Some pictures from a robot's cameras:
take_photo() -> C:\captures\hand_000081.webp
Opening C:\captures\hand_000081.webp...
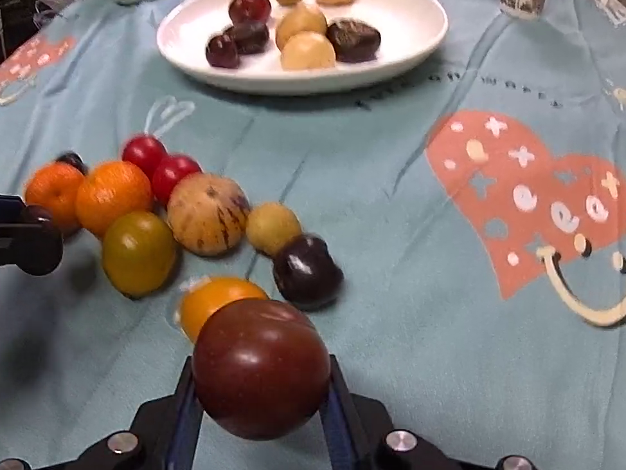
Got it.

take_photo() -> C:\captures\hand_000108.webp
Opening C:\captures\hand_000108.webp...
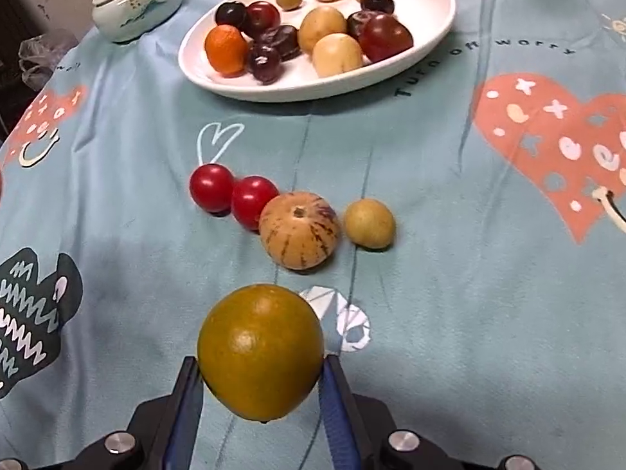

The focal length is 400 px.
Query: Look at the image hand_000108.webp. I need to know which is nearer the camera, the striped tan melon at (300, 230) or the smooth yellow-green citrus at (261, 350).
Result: the smooth yellow-green citrus
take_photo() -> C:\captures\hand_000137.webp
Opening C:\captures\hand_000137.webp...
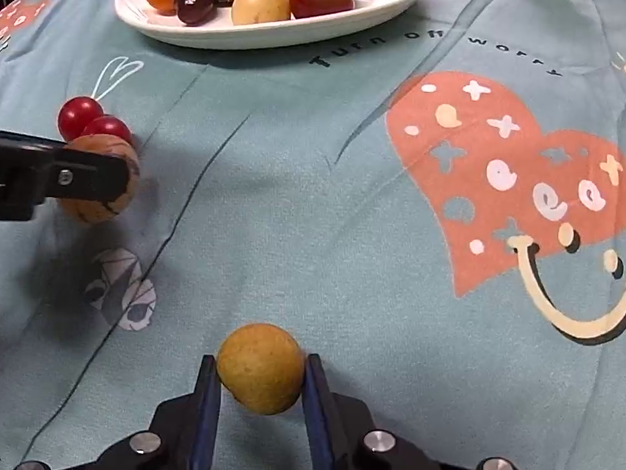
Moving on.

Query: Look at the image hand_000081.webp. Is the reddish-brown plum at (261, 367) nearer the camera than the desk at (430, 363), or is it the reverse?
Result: the reddish-brown plum
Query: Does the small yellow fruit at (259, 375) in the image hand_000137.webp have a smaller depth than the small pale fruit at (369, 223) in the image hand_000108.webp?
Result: yes
